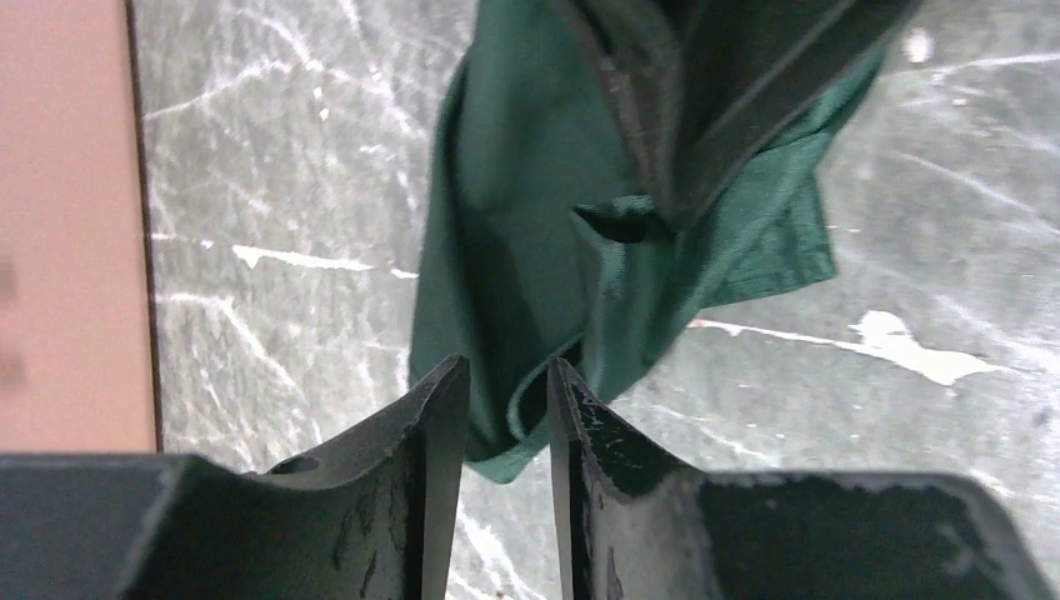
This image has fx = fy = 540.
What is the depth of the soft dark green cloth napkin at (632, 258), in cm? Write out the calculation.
Physical size ~ 13.1 cm
Edges: (427, 226), (803, 285)
Size in the image = sqrt((803 - 427)**2 + (285 - 226)**2) = 381 px
Depth = focal length * physical size / size in the image = 540 * 13.1 / 381 = 18.6 cm
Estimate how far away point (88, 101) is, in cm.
29.2
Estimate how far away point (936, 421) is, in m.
0.15
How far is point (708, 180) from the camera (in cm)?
14.9
